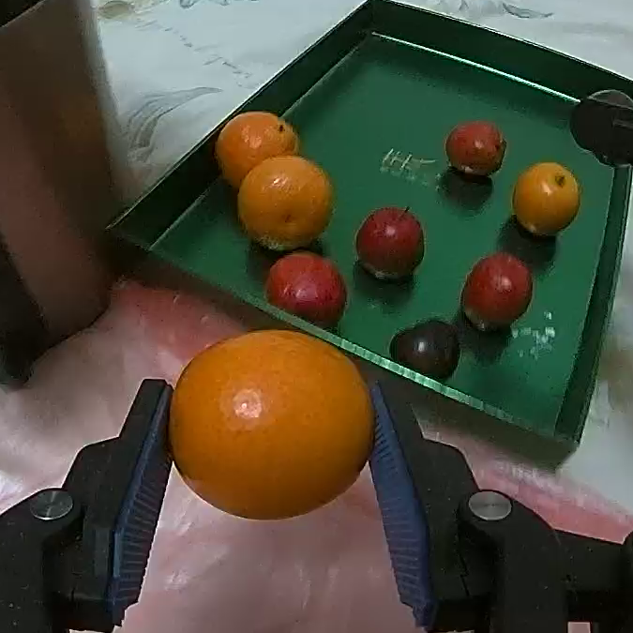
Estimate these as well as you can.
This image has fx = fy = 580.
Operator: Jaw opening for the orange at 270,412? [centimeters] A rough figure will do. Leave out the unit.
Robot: 4
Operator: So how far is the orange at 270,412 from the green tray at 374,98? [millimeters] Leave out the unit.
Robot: 314
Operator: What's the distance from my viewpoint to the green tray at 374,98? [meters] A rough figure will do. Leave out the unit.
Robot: 0.38
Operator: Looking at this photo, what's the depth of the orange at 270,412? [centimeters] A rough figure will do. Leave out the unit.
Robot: 10
